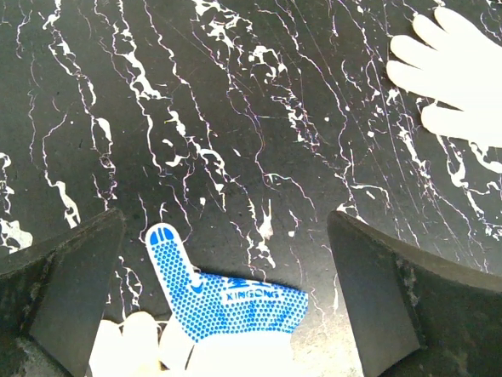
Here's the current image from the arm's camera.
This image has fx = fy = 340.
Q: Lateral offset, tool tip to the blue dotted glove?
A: I'd say 1.2 cm to the left.
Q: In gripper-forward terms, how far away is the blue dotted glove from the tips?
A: Roughly 1.7 cm ahead of the tips.
